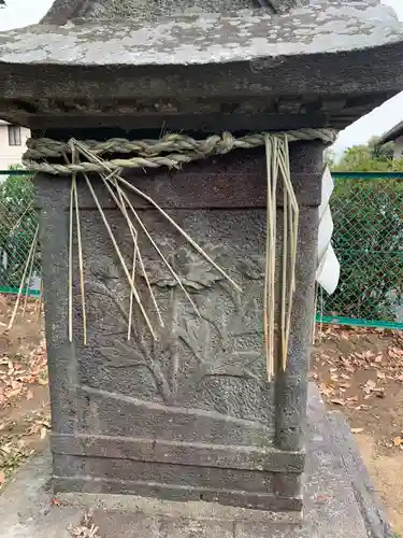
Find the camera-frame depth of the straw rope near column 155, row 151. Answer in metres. 1.012 metres or so.
